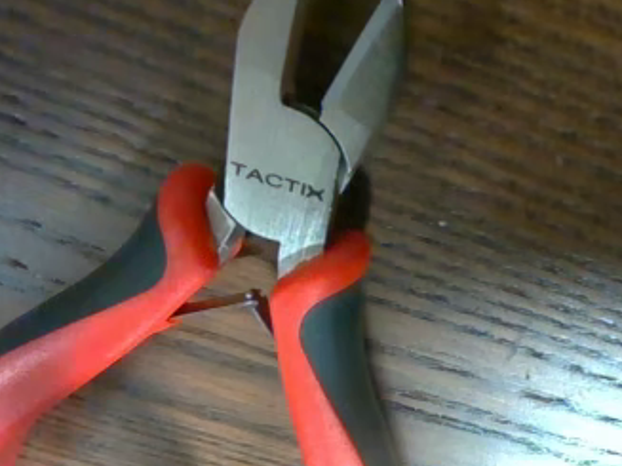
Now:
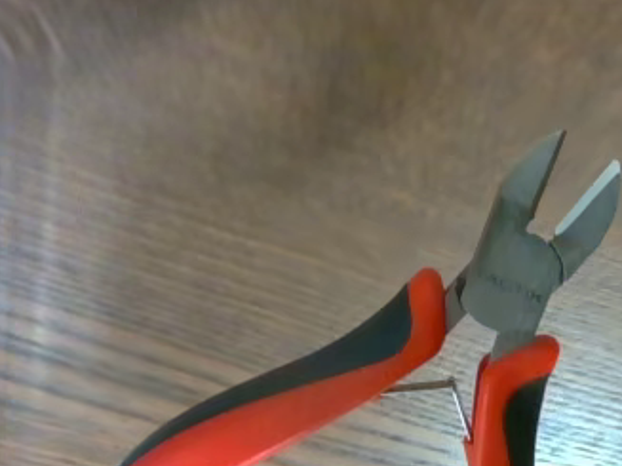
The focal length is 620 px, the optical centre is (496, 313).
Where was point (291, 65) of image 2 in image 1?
out of view
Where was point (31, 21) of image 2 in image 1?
out of view
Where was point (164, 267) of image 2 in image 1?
out of view
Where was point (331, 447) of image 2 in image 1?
[221, 356]
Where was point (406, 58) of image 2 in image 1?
out of view
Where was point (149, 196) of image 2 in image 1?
out of view
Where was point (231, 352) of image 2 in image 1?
out of view
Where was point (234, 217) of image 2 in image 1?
out of view
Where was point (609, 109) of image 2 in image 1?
out of view
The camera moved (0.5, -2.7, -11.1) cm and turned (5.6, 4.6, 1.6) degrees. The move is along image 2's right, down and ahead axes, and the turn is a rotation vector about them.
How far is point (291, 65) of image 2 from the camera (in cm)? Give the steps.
Same point in image 1: out of view, so can't triangulate
Estimated depth ≈ 15.9 cm
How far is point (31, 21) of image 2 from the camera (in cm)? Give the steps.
Same point in image 1: out of view, so can't triangulate
Estimated depth ≈ 15.1 cm
